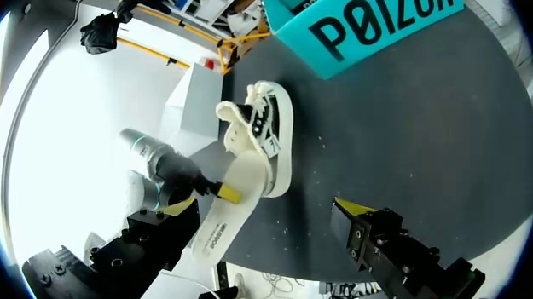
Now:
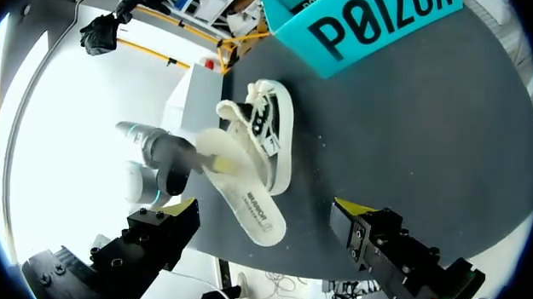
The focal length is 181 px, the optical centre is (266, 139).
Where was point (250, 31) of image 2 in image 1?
[250, 31]
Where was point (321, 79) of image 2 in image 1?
[322, 80]
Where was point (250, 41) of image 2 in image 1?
[250, 41]
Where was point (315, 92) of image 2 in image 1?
[315, 93]
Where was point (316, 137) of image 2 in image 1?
[316, 138]
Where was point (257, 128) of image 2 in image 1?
[256, 129]
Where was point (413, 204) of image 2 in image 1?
[412, 205]
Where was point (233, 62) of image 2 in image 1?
[233, 62]
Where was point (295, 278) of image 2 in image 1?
[292, 280]
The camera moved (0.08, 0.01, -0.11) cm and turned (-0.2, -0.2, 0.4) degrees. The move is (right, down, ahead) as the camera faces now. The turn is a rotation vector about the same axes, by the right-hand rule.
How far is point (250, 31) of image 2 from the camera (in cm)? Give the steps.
Match in image 1: (250, 31)
Lens distortion: too large to triangulate
Depth by eye ≈ 223.7 cm
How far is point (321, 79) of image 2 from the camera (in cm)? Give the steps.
Match in image 1: (322, 80)
Lens distortion: small
Without the rotation = (322, 80) rotated by (0.2, 0.2, -0.4) degrees = (322, 79)
Parallax in x = 322 - 321 = 1 px, too small to triangulate
Depth by eye ≈ 34.6 cm
